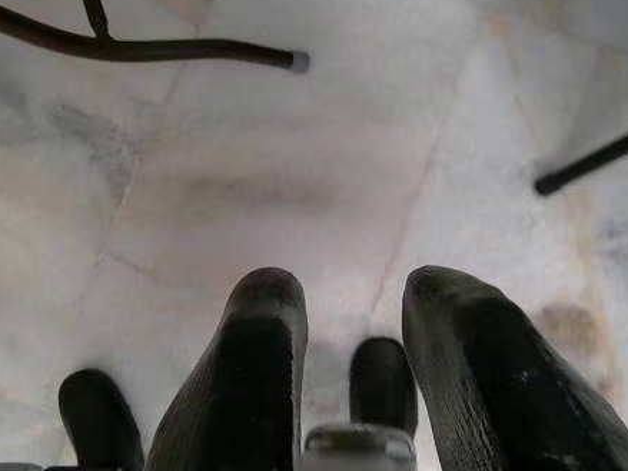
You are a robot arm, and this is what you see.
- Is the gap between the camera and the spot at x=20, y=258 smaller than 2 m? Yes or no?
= yes
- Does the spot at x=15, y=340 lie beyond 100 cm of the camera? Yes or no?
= no
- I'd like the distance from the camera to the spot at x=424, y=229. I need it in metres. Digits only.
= 0.66
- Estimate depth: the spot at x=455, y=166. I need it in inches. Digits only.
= 27
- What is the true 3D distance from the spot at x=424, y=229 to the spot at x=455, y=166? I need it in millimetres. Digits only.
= 83
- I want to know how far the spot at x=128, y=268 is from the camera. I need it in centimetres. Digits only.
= 66
